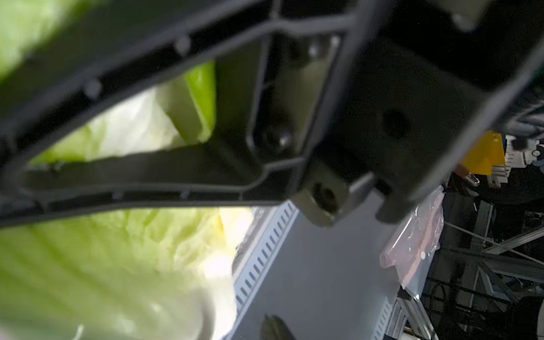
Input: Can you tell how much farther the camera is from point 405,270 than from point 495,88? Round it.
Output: ~0.68 m
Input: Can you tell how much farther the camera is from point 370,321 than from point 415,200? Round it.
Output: ~0.59 m
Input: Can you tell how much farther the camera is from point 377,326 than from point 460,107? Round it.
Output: ~0.63 m
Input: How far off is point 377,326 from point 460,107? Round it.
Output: ~0.71 m
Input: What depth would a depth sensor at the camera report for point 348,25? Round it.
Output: ~0.07 m
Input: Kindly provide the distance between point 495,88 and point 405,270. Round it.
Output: ~0.74 m
